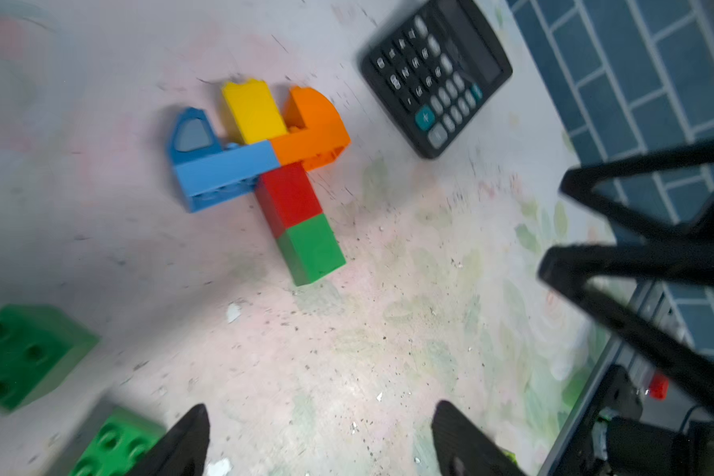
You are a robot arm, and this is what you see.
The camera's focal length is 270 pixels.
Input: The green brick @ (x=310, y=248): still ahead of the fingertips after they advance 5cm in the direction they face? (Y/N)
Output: Y
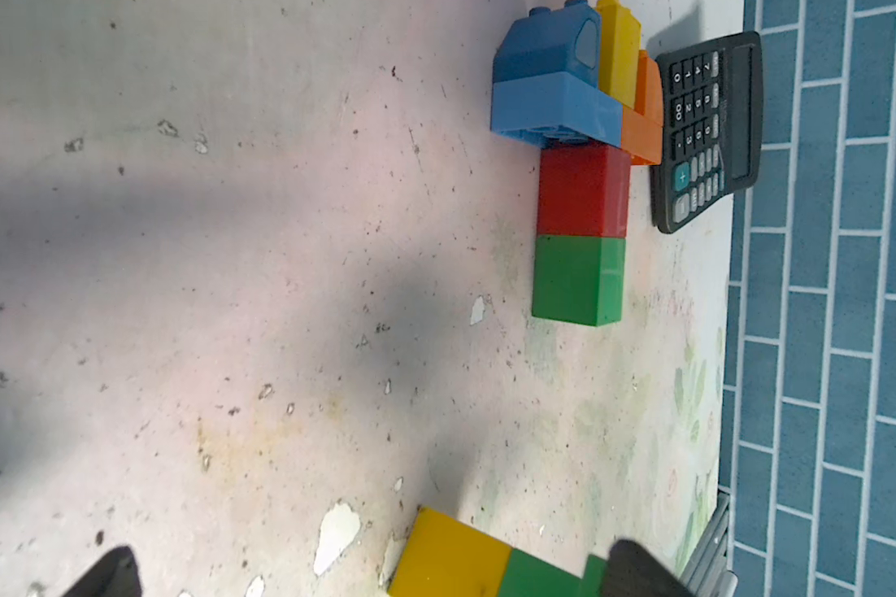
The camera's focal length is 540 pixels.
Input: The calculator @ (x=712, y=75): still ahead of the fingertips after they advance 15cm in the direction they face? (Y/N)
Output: Y
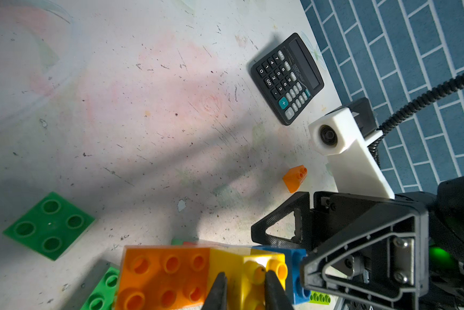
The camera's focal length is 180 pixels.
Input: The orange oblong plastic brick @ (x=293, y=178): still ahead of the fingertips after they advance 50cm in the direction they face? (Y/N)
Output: N
